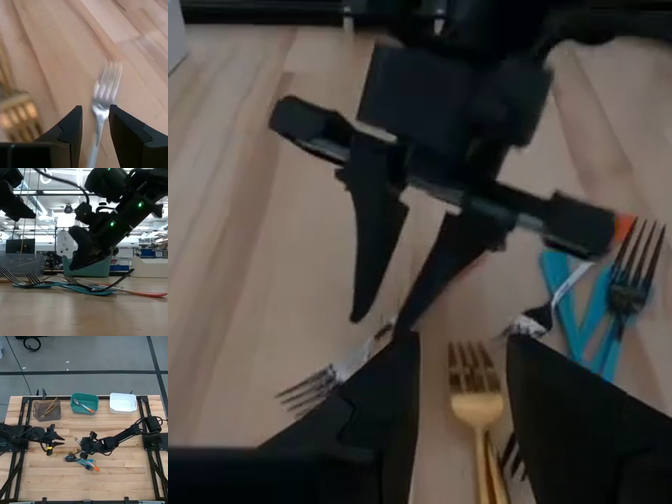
Operator: What direction, left or right, puts the gripper in line with the gold fork seen at column 476, row 407?
Robot: right
Operator: Question for the scene: gripper goes 20 centimeters ahead in its facing direction — is the gold fork seen at column 476, row 407 still beyond it?
Robot: no
Operator: wrist camera vertical offset from the tool axis to the gold fork seen at column 476, row 407
Answer in centimeters. Leave out the unit. Positive means down.
Robot: +9.2
